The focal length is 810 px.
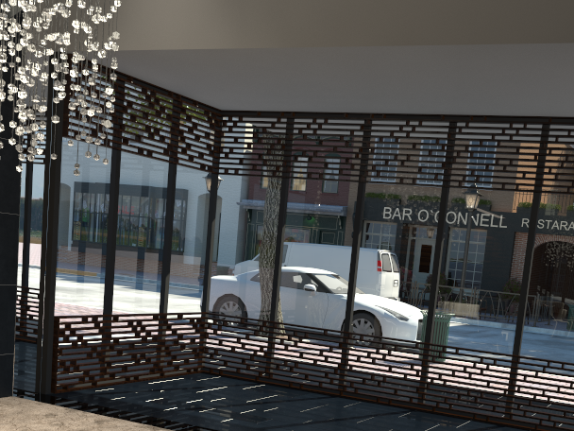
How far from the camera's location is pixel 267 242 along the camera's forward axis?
8712mm

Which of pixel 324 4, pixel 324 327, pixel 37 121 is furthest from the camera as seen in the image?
pixel 324 327

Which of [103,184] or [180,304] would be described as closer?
[103,184]

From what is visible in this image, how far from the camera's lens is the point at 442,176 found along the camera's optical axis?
7.85 metres

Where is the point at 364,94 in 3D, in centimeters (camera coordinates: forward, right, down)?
(733, 68, -102)

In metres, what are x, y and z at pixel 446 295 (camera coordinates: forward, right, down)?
(7.71, 1.52, 0.75)

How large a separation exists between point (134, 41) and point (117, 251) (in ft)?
6.57

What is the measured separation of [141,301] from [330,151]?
2383 millimetres

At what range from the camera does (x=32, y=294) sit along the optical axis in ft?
22.7

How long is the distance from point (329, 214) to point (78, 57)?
3788 mm

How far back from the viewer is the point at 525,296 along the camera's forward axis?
24.0ft

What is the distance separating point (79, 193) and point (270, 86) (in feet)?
6.21

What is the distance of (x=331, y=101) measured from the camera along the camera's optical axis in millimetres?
7845

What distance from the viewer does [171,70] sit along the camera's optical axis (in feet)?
24.0

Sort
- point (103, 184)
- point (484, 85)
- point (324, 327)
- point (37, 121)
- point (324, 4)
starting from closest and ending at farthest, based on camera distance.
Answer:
point (324, 4), point (484, 85), point (37, 121), point (103, 184), point (324, 327)

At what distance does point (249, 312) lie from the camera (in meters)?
8.75

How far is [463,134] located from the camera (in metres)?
7.75

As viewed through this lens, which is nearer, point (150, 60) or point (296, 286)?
point (150, 60)

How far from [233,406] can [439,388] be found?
2030mm

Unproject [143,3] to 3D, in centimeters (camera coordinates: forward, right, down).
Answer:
(671, -107, -155)

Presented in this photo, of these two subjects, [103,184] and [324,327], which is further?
[324,327]

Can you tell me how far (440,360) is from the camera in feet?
25.2

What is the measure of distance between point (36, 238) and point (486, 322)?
13.2 ft
